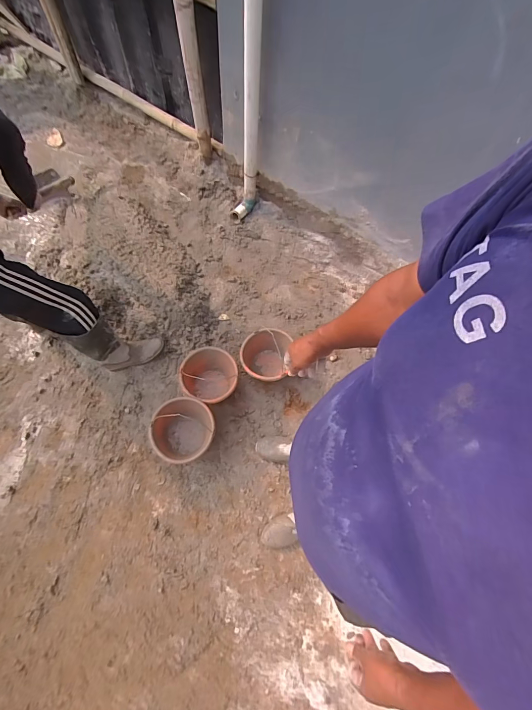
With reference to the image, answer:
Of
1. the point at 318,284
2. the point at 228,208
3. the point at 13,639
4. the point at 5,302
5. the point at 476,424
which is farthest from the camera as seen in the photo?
the point at 228,208

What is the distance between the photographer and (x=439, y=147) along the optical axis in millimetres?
1265

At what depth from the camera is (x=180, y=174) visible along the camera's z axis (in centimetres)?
208.5

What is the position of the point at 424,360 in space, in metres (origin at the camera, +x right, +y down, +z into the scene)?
(0.111, 0.004, 0.234)

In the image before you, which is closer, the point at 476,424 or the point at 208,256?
the point at 476,424

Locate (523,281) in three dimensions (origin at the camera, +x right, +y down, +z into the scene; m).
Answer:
(0.144, -0.041, 0.188)

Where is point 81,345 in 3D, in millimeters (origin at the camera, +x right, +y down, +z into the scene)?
(-717, -36, 1301)

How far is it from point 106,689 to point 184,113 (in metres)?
2.714

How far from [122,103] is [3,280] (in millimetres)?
1960

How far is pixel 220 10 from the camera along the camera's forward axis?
1.277 m

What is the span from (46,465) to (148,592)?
0.653 metres

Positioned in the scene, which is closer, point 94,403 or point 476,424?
point 476,424

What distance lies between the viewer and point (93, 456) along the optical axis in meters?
1.416

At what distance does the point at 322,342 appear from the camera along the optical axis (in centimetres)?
63.2

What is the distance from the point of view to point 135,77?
6.920 ft

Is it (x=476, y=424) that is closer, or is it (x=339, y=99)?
(x=476, y=424)

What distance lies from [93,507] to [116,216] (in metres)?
1.600

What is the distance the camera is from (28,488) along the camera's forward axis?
53.85 inches

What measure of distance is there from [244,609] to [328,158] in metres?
1.848

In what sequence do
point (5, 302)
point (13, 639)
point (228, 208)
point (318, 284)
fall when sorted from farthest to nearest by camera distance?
point (228, 208) > point (318, 284) > point (13, 639) > point (5, 302)

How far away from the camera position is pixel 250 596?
1225 millimetres

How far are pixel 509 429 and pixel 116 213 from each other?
7.578 ft

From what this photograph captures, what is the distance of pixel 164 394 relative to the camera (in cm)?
154.5
